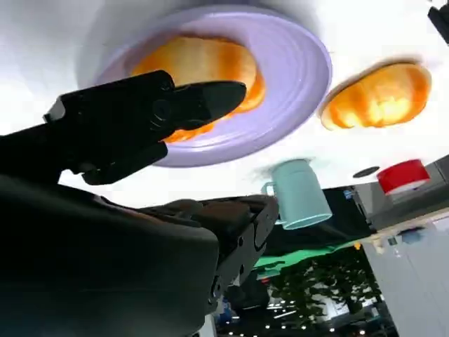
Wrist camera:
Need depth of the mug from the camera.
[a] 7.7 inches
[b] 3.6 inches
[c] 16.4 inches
[c] 16.4 inches
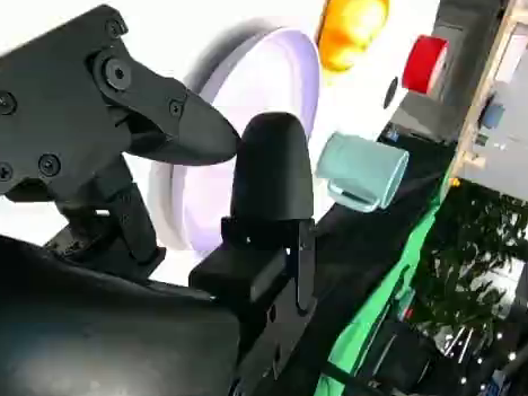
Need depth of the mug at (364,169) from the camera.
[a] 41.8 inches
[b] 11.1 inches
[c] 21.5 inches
[c] 21.5 inches
